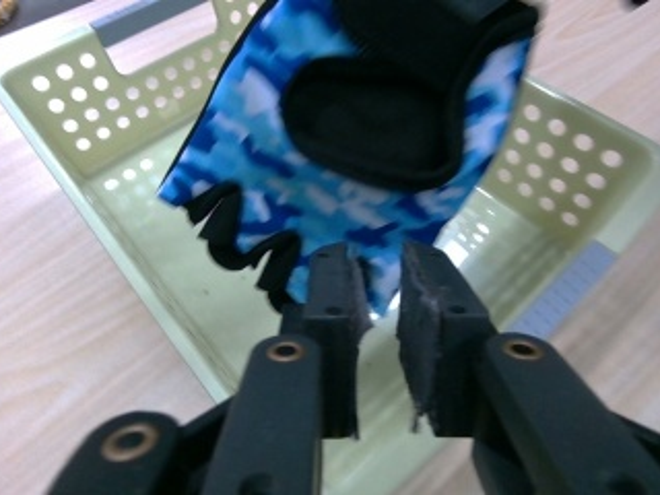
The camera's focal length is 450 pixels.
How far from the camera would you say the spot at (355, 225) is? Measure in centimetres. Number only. 14.9
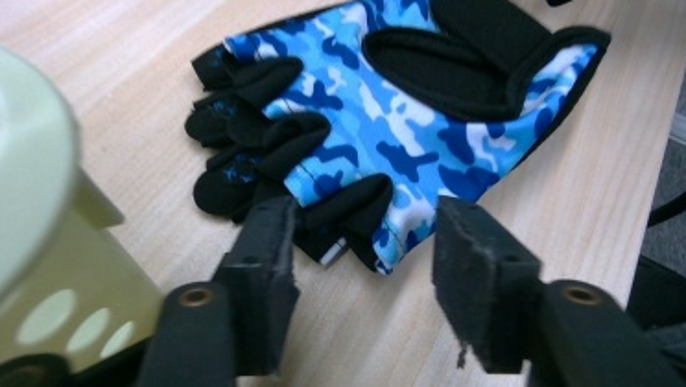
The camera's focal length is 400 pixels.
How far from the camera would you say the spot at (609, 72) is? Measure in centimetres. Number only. 17.9
